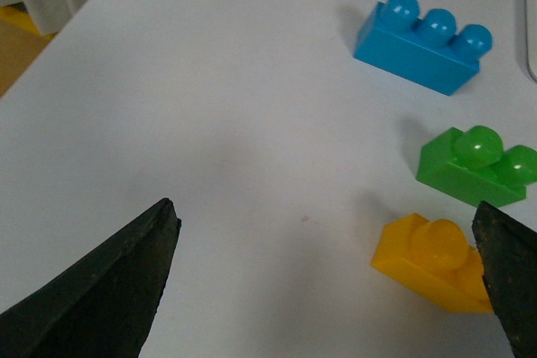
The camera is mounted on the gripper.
> how far up or down should you move the gripper, in its own frame, to line up on the yellow block?
down 3.1 inches
> Is the green brick at (478, 164) positioned less than 10 inches from the arm's fingertips?
yes
> In gripper-forward terms, how far away is the blue brick at (423, 47) from the tips?
7.8 inches
> how far ahead of the gripper tips is the yellow block along its axis
2.1 inches
> Relative to where the hand is now, is the yellow block left or right?
right
